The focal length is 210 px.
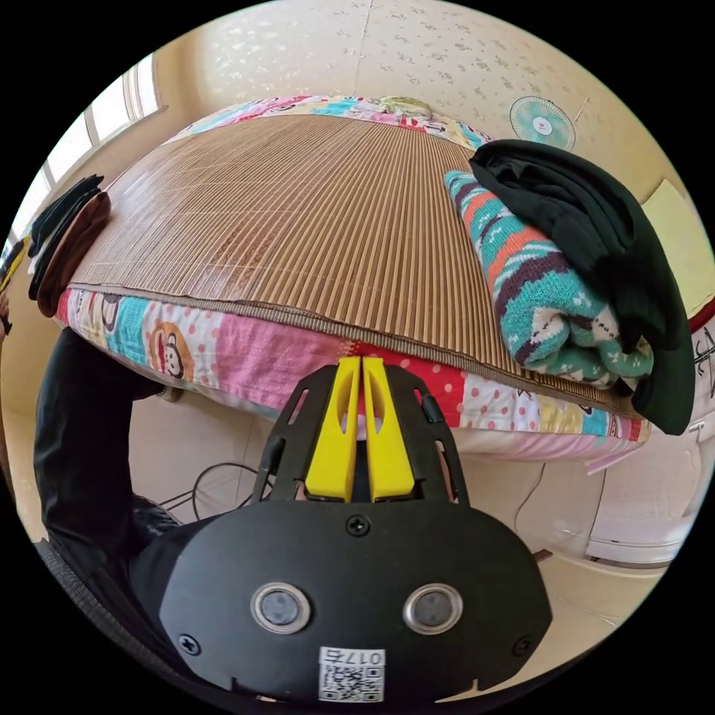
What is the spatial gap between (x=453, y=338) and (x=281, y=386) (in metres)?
0.195

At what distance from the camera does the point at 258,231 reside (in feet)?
0.783

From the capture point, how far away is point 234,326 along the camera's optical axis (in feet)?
0.644

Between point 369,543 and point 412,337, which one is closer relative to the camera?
point 369,543

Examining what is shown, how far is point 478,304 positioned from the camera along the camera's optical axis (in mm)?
253

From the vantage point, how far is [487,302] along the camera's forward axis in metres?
0.260

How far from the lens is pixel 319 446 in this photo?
0.229ft

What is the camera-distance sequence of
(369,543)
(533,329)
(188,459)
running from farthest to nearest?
1. (188,459)
2. (533,329)
3. (369,543)

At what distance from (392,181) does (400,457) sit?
1.554 feet

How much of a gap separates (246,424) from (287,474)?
38.76 inches

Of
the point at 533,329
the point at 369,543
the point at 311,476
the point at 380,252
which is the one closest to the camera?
the point at 369,543

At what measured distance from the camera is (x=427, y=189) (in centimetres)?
32.9

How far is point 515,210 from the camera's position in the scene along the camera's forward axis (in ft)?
0.566

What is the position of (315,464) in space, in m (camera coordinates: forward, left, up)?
(0.064, 0.014, -0.033)

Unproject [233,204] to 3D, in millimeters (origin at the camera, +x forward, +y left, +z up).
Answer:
(261, 217, 276)

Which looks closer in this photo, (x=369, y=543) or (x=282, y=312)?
(x=369, y=543)

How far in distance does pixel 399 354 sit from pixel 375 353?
0.026m

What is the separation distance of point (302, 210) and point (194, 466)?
1151 mm

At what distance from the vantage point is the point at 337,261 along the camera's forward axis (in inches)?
9.08

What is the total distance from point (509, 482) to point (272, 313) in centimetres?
131.9

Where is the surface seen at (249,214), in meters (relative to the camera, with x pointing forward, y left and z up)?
(0.253, 0.172, 0.235)

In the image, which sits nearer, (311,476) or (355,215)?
(311,476)

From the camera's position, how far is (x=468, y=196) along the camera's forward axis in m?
0.261
